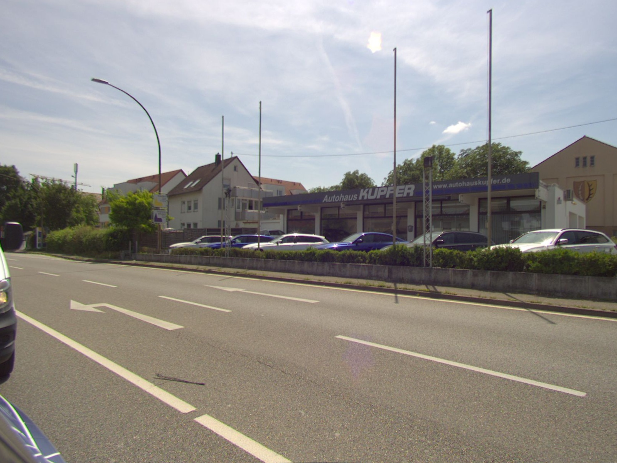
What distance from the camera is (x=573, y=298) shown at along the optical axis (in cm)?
791

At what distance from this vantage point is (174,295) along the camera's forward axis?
32.9 feet

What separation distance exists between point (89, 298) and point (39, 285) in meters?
4.65

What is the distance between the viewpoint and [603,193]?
43743 millimetres

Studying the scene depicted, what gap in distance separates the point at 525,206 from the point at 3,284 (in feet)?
72.2

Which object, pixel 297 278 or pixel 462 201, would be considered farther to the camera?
pixel 462 201

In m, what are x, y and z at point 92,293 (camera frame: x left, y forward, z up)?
(5.81, 10.66, -1.62)

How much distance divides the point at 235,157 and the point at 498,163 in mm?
32687

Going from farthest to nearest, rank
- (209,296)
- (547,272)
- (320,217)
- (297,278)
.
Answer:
(320,217) > (297,278) > (209,296) > (547,272)

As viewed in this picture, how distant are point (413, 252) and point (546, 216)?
12378 mm

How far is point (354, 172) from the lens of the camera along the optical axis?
57625 millimetres

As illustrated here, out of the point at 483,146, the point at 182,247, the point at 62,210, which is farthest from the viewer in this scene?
the point at 62,210

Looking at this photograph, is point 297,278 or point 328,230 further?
point 328,230

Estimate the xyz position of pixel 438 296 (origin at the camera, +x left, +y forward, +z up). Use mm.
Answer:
(-2976, 8697, -1448)

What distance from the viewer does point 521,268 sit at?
8.98m

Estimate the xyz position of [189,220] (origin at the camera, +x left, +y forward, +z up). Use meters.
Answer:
(15.25, 50.27, 1.39)

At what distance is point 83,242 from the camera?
107 feet

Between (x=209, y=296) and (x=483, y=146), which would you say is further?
(x=483, y=146)

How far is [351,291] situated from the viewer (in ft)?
33.3

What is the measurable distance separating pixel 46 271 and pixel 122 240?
765 centimetres

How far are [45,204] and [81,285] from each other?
48.0 meters

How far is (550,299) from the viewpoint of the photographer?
25.0 feet

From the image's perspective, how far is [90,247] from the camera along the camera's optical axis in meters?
30.9
